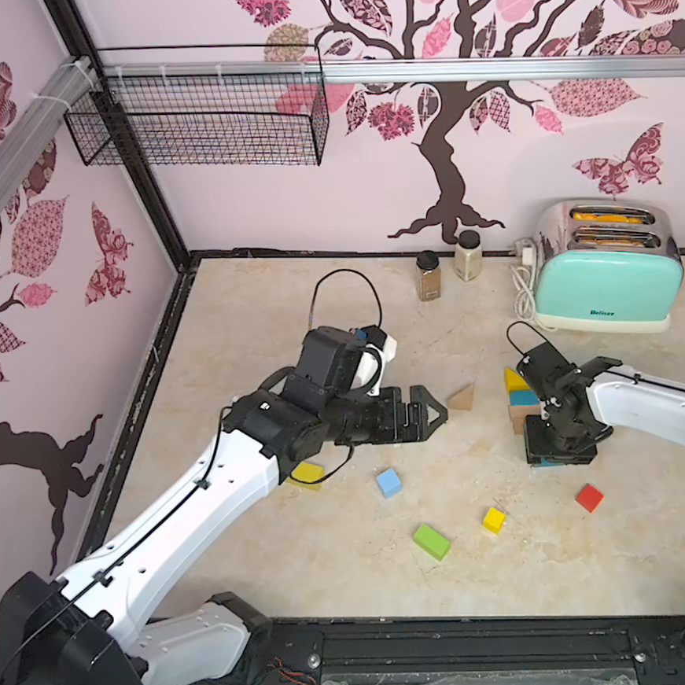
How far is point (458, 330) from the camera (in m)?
1.111
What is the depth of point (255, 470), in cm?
50.9
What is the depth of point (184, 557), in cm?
46.3
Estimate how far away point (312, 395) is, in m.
0.595
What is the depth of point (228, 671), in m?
0.627
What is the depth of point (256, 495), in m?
0.522
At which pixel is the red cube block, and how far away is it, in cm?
(588, 496), 89.2 cm
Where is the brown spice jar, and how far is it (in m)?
(430, 280), 1.128 m
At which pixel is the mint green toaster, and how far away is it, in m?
(604, 267), 0.992 m
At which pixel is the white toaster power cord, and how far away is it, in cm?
(526, 252), 109.2 cm
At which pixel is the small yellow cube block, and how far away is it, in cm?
(495, 520), 85.9 cm
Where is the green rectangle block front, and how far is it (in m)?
(431, 539), 0.846 m
